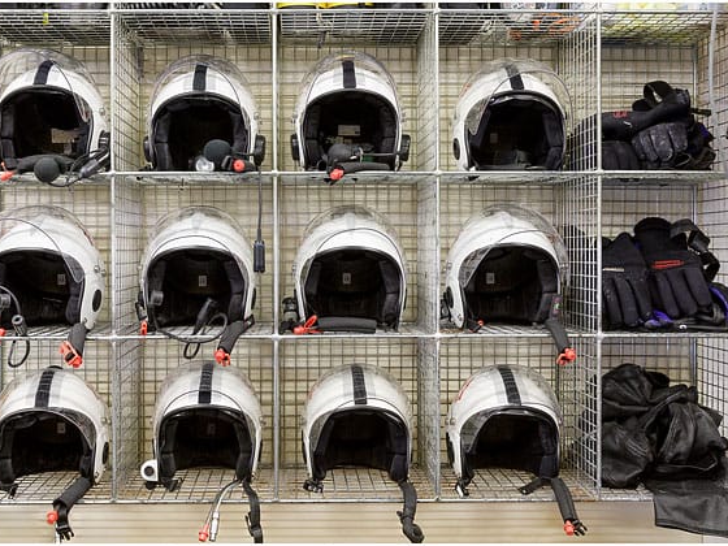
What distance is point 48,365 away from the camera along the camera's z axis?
2.82 meters

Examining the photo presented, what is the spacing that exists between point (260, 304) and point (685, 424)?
179cm

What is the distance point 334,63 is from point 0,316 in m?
1.60

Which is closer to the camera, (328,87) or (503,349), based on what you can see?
(328,87)

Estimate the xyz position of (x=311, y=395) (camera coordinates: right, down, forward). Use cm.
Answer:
(-21, 50, 258)

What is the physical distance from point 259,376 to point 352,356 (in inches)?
17.1

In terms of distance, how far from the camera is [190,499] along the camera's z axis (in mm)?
2387

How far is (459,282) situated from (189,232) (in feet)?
3.41

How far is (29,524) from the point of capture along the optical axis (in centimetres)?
283

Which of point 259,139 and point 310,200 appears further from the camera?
point 310,200

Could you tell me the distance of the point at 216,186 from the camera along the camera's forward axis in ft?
9.35

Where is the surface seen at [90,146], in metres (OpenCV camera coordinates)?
(-1.04, -0.48, 2.42)

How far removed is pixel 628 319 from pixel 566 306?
29 cm

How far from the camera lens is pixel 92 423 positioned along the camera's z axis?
2388mm

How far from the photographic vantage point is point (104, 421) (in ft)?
8.09

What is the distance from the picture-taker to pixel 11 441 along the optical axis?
2339 mm

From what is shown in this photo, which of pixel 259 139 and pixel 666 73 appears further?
pixel 666 73

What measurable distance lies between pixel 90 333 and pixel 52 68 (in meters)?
1.02

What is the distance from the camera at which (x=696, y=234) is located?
8.39 feet

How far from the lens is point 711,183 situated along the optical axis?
2860 mm

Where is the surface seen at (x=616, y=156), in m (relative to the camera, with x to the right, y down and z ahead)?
(1.00, -0.46, 2.54)
